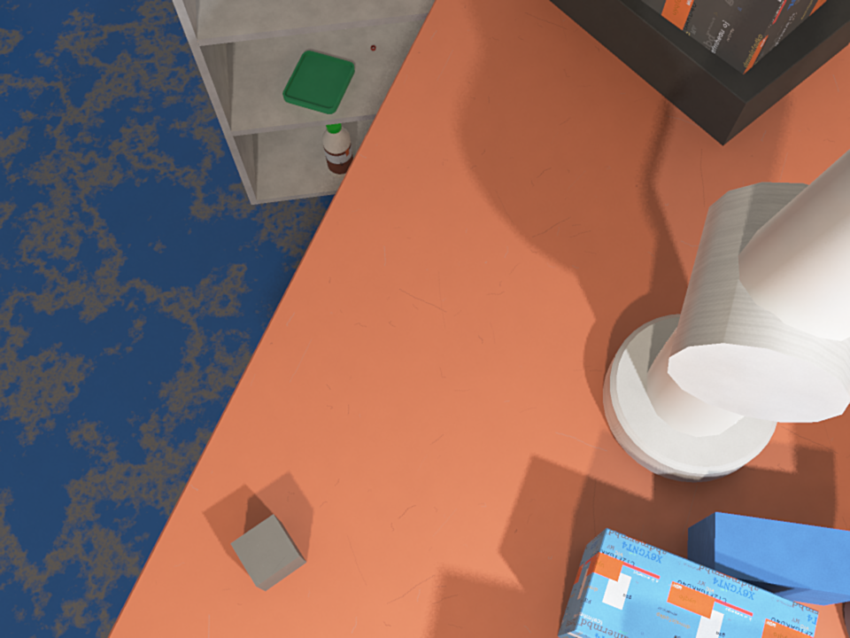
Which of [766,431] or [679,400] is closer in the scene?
[679,400]

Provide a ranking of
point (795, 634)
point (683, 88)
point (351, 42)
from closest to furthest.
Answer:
point (795, 634) → point (683, 88) → point (351, 42)

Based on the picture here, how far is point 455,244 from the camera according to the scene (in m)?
0.684

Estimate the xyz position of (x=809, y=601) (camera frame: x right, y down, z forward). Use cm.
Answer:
(26.0, 19.1, 56.1)

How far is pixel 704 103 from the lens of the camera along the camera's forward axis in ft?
2.309

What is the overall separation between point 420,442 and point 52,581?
1096mm

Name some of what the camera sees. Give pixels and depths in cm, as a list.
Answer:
- box (670, 598): 50.0 cm
- cube (268, 553): 55.4 cm

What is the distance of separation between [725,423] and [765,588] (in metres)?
0.109

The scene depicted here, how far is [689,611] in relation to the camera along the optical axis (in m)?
0.497

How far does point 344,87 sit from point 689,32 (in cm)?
92.7

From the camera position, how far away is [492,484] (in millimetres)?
605

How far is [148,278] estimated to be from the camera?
1661mm

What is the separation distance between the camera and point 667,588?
19.78 inches

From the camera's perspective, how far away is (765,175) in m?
0.708

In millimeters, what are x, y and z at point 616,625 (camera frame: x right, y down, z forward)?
(114, 182, 495)

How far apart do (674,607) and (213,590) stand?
30.8 cm

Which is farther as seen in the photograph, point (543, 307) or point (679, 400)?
point (543, 307)

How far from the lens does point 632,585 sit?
0.503m
